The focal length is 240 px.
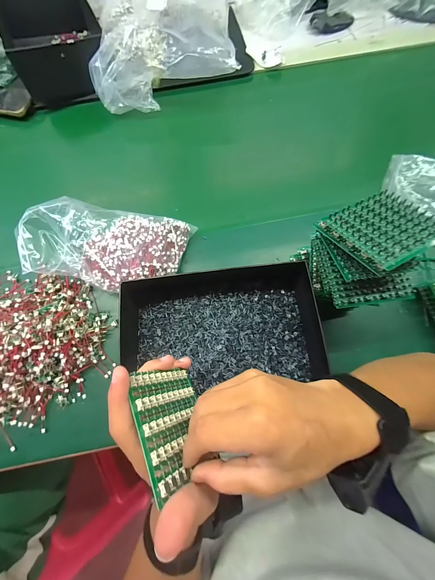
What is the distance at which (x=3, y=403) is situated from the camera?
33.0cm

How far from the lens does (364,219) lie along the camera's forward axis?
0.24 metres

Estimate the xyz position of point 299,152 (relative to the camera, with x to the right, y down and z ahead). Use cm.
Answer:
(26.5, -44.5, 77.3)

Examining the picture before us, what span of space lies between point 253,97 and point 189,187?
35.7cm

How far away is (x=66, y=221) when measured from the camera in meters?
0.33

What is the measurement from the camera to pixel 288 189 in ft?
2.66

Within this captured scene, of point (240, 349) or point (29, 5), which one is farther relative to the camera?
point (29, 5)

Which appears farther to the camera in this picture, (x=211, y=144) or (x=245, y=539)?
(x=211, y=144)

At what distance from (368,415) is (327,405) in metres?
0.04

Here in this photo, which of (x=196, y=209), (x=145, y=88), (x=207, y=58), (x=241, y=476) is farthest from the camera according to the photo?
(x=196, y=209)

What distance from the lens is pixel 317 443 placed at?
0.15 meters

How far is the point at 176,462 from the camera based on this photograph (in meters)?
0.18

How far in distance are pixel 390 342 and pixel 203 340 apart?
11.29 inches

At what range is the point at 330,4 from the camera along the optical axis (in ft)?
1.94

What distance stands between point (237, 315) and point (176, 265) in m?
0.13

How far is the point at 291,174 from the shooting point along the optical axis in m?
0.79

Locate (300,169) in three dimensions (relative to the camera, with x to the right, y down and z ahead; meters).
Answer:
(0.269, -0.391, 0.776)

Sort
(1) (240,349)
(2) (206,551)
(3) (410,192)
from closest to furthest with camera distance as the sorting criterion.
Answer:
(1) (240,349)
(2) (206,551)
(3) (410,192)

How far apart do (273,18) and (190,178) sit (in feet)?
1.58

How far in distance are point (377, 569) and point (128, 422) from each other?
28.7 centimetres

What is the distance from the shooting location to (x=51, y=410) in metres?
0.34

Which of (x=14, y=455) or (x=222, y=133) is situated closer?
(x=14, y=455)

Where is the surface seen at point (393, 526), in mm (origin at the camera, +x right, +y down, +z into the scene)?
(177, 238, 240)
